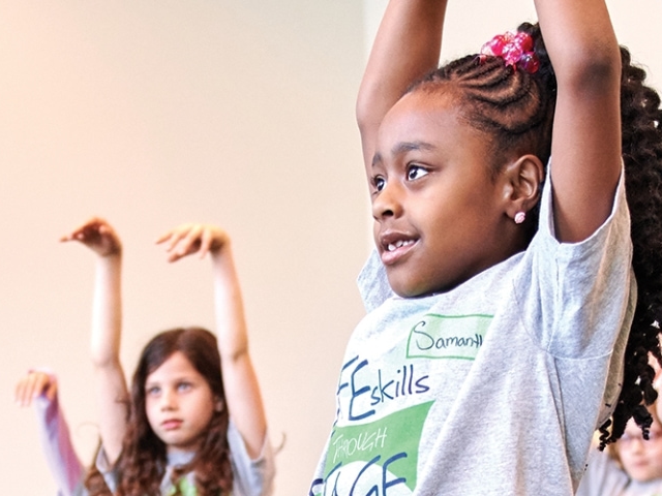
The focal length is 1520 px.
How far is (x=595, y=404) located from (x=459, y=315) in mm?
153

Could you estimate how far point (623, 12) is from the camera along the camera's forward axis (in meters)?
3.69

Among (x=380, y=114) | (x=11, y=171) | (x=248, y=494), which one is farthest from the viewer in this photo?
(x=11, y=171)

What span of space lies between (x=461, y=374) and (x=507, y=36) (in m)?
0.40

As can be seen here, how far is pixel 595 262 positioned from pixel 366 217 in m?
4.33

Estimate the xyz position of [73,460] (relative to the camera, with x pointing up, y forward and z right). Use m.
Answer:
(-0.58, 4.07, -0.70)

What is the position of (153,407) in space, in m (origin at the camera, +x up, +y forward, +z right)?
(-0.40, 3.75, -0.44)

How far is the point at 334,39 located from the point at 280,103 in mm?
349

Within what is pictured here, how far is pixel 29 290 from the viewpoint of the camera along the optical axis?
5.14 meters

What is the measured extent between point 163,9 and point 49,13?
1.40 ft

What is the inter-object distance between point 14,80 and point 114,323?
174cm

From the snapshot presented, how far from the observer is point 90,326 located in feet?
17.3

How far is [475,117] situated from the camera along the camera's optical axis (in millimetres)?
1499

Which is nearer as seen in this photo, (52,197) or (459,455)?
(459,455)

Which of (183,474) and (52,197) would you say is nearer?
(183,474)

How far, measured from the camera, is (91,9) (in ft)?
17.6

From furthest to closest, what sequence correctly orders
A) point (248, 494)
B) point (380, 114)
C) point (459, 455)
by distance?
point (248, 494)
point (380, 114)
point (459, 455)

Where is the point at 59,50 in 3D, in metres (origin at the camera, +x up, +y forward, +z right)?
(0.70, 5.28, -0.95)

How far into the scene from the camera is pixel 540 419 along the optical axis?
1420 mm

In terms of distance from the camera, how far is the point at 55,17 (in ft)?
17.4

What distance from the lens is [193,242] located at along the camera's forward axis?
3.04 meters

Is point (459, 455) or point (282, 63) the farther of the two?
point (282, 63)

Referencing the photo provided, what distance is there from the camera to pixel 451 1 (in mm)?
4907
